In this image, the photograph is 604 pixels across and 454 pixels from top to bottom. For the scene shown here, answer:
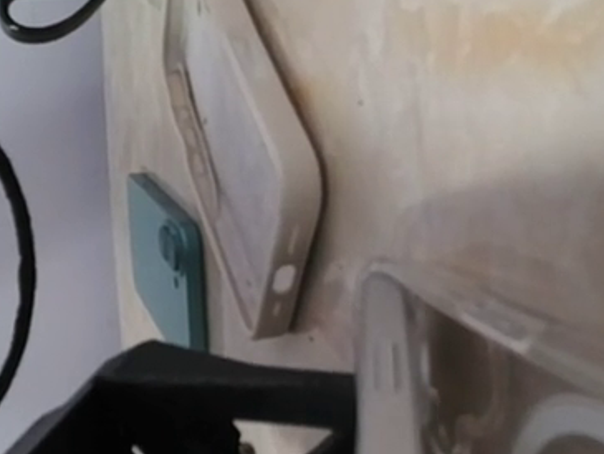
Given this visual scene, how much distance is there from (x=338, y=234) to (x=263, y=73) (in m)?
0.054

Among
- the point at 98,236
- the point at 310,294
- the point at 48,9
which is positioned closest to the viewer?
the point at 310,294

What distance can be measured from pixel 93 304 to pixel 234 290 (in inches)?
17.39

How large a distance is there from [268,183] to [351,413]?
89mm

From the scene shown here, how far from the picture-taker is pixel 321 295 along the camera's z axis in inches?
9.08

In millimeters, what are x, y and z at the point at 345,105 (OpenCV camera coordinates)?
(10, -29, 203)

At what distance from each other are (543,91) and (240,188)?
6.37 inches

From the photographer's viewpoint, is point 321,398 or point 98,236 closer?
point 321,398

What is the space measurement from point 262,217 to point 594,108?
0.156 meters

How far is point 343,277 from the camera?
0.706 feet

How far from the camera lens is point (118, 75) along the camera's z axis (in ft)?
1.767

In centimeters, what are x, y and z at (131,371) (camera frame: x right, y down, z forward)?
(-4.4, 3.7, 21.5)

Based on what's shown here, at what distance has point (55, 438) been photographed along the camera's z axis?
0.204 metres

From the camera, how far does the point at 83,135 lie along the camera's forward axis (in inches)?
25.93

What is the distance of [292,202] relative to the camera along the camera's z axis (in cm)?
21.5

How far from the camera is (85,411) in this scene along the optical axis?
0.215m

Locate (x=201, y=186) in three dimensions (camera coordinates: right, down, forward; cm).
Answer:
(-3.7, -1.5, 30.7)

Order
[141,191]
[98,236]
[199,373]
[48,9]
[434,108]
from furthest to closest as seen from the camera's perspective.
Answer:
1. [98,236]
2. [48,9]
3. [141,191]
4. [199,373]
5. [434,108]

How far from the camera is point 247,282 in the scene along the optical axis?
0.278 meters

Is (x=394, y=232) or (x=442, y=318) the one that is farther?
(x=394, y=232)

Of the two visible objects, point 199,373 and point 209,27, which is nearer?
point 199,373

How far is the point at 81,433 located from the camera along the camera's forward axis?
212mm

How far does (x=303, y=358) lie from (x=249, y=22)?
10.3 centimetres
